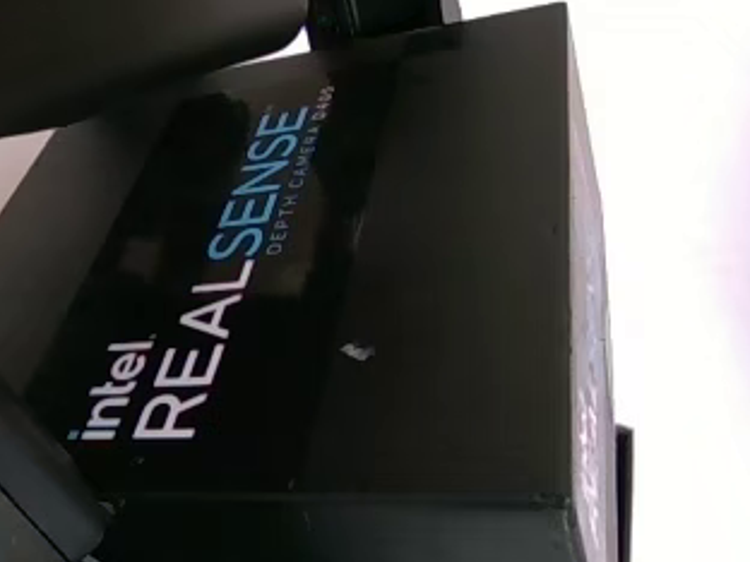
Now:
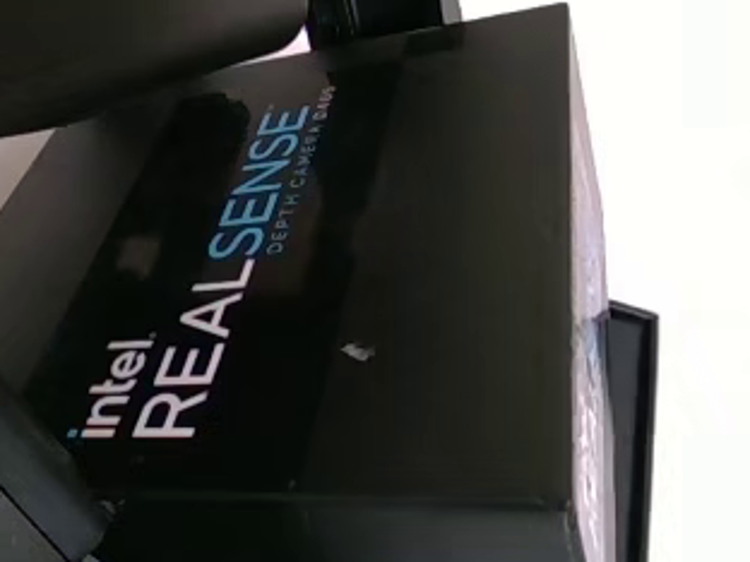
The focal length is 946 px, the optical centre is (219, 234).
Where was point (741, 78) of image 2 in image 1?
[711, 181]
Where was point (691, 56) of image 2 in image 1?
[662, 162]
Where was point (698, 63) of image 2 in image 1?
[669, 169]
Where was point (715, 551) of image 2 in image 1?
out of view
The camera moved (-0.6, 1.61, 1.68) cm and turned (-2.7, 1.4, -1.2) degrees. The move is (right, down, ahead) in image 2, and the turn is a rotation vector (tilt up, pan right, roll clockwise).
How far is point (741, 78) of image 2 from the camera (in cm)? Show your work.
Same point in image 1: (711, 181)
Lens distortion: small
With the camera's turn undone = (711, 181) rotated by (2.7, -1.4, 1.2) degrees = (685, 147)
Parallax in y = 147 - 78 = 69 px
Pixels from centre = 147 - 234 = -87 px
Depth = (focal length * move down - pixels from centre * move ahead) / parallax = (946 * 1.61 - (-87) * 1.68) / 69 = (1523.06 - (-146.16)) / 69 = 1669.22 / 69 = 24.2 cm
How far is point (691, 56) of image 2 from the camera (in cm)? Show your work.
Same point in image 1: (662, 162)
Lens distortion: small
With the camera's turn undone = (662, 162) rotated by (2.7, -1.4, 1.2) degrees = (638, 127)
Parallax in y = 127 - 56 = 71 px
Pixels from centre = 127 - 234 = -107 px
Depth = (focal length * move down - pixels from centre * move ahead) / parallax = (946 * 1.61 - (-107) * 1.68) / 71 = (1523.06 - (-179.76)) / 71 = 1702.82 / 71 = 24.0 cm
